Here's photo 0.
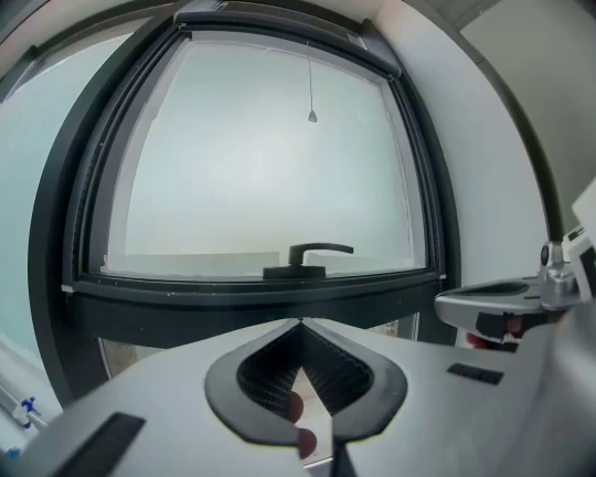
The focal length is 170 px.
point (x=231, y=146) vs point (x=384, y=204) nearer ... point (x=231, y=146)
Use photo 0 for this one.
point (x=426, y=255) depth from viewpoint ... 416mm
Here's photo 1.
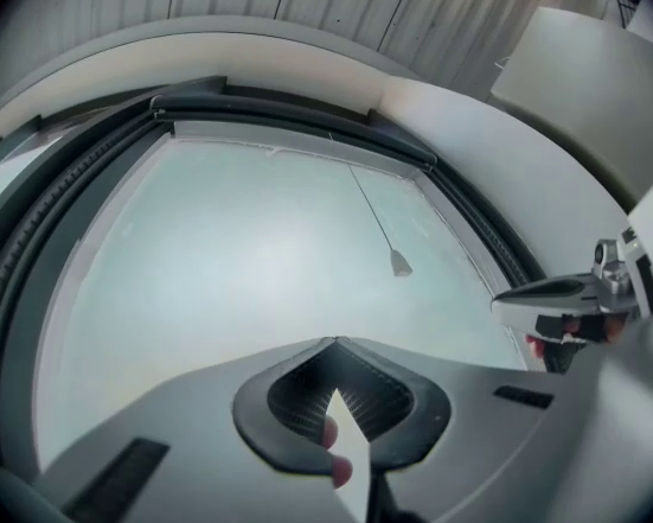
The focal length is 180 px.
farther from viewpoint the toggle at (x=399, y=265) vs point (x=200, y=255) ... the toggle at (x=399, y=265)
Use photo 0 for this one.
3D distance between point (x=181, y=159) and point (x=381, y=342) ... 405mm
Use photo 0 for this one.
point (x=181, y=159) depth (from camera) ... 279mm
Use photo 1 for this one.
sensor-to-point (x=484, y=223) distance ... 363mm
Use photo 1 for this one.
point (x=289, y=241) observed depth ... 242mm
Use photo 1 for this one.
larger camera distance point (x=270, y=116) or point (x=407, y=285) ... point (x=270, y=116)
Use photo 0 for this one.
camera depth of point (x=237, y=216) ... 300mm
